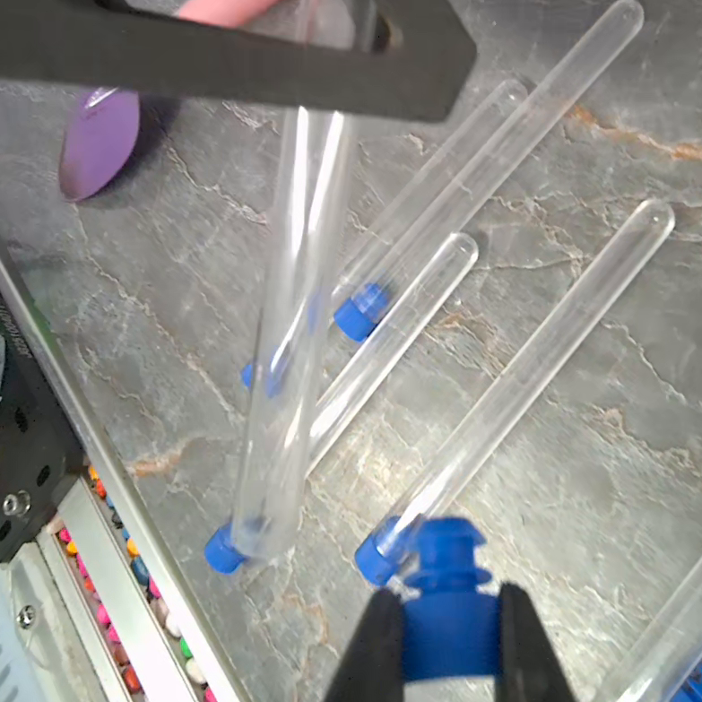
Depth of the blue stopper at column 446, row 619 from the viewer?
84 millimetres

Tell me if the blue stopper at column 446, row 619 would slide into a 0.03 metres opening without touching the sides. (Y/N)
Y

